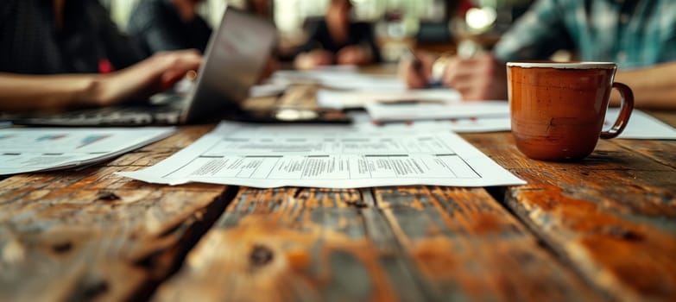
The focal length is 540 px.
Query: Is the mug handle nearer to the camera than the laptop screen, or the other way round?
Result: mug handle
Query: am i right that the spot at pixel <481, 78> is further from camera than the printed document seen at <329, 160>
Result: yes
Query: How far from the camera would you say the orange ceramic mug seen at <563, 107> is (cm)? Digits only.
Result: 40.7
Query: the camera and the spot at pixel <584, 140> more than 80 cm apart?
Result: no
